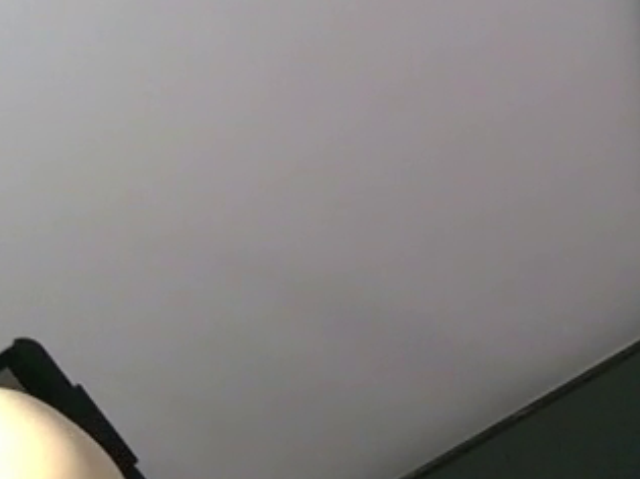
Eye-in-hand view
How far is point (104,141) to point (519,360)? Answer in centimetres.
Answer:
Roughly 46.5 cm.
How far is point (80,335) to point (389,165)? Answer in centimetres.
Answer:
Roughly 29.7 cm.
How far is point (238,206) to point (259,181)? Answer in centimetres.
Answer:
Roughly 2.6 cm.
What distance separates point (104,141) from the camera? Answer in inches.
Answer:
Somewhere near 27.5 in.
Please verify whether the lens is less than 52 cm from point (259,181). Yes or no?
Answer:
no
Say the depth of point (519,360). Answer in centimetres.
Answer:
It's 89.9 cm away.
